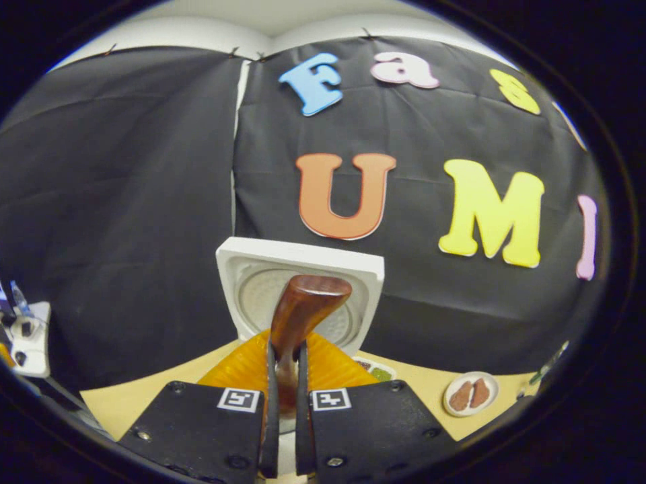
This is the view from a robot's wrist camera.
If I'm looking through this camera, how far away is the spot at column 200, row 163?
Answer: 58.6 cm.
If I'm looking through this camera, how far away is the spot at column 213, row 335?
Answer: 69.2 cm.
Which has the larger distance to the camera, the spot at column 202, row 122 or the spot at column 200, row 344?
Answer: The spot at column 200, row 344.
Please report the distance between the lens and the spot at column 336, row 181.
Answer: 63.0 cm.
